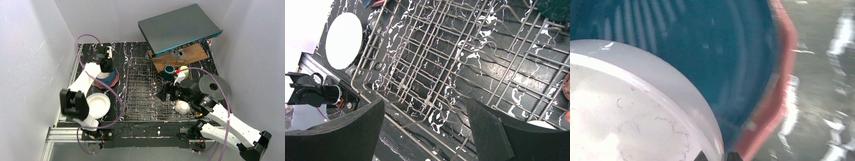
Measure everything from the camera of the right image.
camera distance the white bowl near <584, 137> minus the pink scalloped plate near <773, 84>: -0.084m
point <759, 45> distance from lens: 0.208m
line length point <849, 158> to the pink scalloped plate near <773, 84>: 0.099m
